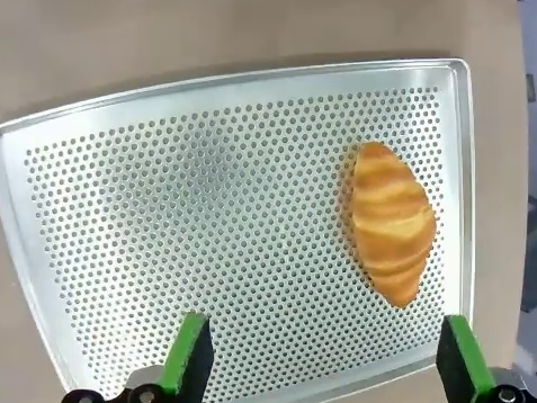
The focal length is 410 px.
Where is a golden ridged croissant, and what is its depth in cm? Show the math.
Position in the image: (393, 214)
Opposite edges: (352, 224), (435, 224)
Apparent size = 435 − 352 = 83 px
Actual size ≈ 6.6 cm
Distance from the camera = focal length × actual size / apparent size = 410 × 6.6 / 83 = 32.6 cm
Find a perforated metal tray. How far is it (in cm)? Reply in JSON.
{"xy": [158, 203], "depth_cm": 29.2}
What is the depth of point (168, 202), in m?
0.29
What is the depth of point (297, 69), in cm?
29.3
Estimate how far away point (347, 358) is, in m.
0.38
